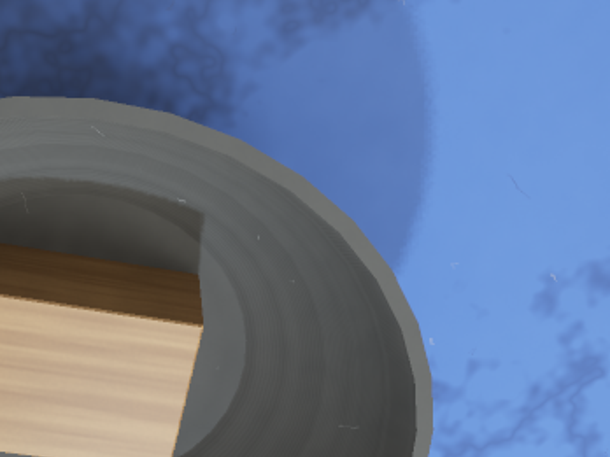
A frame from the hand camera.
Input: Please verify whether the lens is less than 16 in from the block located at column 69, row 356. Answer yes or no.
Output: Yes
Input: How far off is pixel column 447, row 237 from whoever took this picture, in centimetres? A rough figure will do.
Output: Depth: 22 cm.
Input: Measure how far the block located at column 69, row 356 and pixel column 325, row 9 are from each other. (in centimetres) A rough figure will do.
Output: roughly 8 cm
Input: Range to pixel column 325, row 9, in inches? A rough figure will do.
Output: I'd say 8 in.
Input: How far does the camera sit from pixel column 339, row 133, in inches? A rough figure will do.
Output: 8 in or so.
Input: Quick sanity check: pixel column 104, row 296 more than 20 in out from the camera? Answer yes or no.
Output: No
